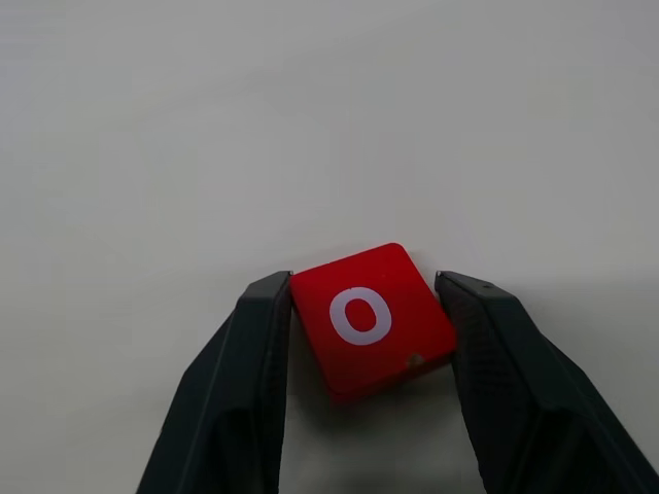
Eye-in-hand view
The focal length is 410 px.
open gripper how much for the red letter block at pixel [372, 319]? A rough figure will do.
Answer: I'd estimate 3 centimeters.
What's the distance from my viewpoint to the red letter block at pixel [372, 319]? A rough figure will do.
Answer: Looks like 9 centimeters.
